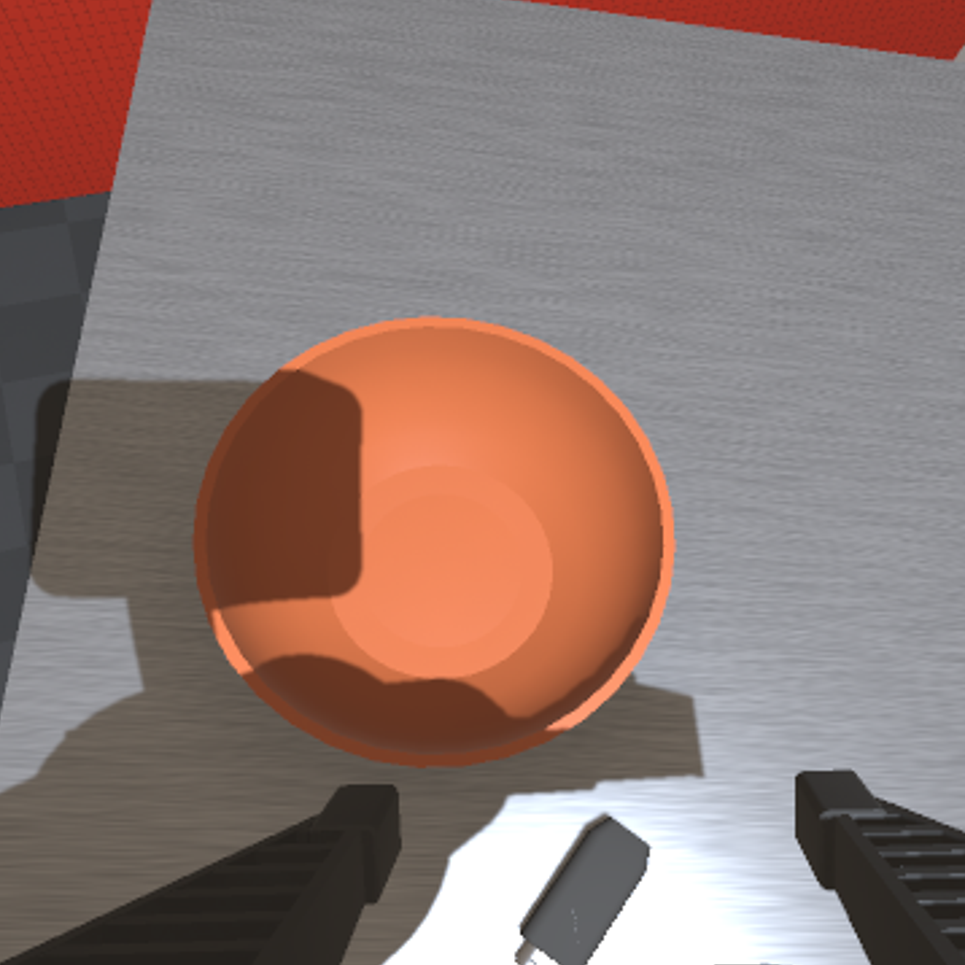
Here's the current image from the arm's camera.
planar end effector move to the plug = Left 0.1 inches and down 2.4 inches.
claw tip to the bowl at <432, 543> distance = 5.6 inches.
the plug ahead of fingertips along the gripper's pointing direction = 3.6 inches.
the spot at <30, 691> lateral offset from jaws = Left 5.9 inches.
